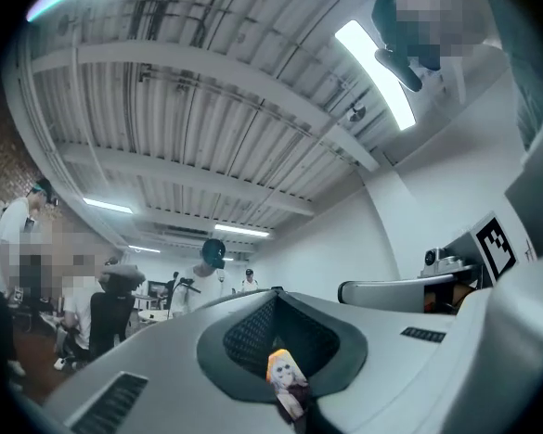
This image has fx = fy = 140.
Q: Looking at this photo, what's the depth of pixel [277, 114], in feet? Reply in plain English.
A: From the lens, pixel [277, 114] is about 5 ft away.
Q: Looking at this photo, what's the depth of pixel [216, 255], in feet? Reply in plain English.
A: From the lens, pixel [216, 255] is about 3 ft away.
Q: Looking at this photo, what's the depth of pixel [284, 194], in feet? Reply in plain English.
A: From the lens, pixel [284, 194] is about 9 ft away.
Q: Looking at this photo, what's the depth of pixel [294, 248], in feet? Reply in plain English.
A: From the lens, pixel [294, 248] is about 12 ft away.
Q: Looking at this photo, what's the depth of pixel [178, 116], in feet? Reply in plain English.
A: From the lens, pixel [178, 116] is about 4 ft away.
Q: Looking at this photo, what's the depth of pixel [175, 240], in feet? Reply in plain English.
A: From the lens, pixel [175, 240] is about 12 ft away.
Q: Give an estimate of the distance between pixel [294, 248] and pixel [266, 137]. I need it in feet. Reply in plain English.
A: A straight line from pixel [294, 248] to pixel [266, 137] would be 9 ft long.
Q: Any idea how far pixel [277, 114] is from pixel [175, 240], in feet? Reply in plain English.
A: The distance of pixel [277, 114] from pixel [175, 240] is about 14 ft.
